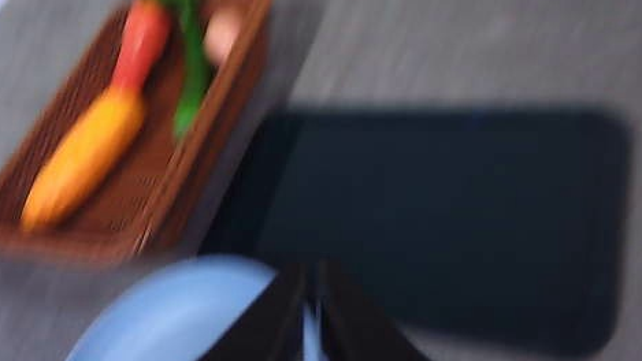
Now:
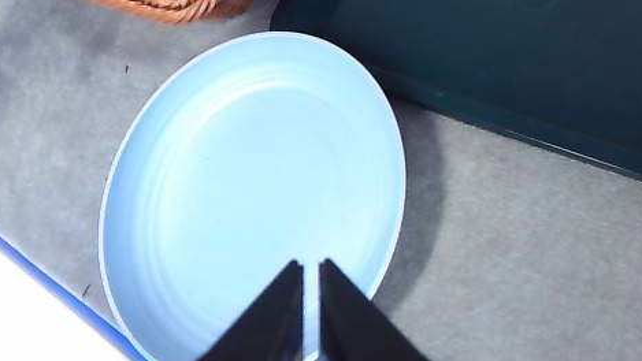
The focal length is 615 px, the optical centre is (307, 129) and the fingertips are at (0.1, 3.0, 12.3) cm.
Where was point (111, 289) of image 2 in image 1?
out of view
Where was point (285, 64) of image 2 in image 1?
[214, 287]
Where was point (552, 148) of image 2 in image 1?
[448, 336]
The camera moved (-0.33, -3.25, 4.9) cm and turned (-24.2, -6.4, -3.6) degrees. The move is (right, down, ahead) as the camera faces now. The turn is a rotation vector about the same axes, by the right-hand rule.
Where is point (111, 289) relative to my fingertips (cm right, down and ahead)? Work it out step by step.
Same point in image 1: out of view, so can't triangulate
Estimated depth: about 35.4 cm
Right of the camera = (x - centre x) * depth / focal length = (111 - 307) * 35.4 / 615 = -11.3 cm
Down from the camera = (y - centre y) * depth / focal length = (289 - 129) * 35.4 / 615 = 9.2 cm
Offset = (right, down, depth) - fingertips = (-11.3, 9.2, 35.4) - (0.1, 3.0, 12.3) = (-11.4, 6.2, 23.1) cm
Between the fingers? no
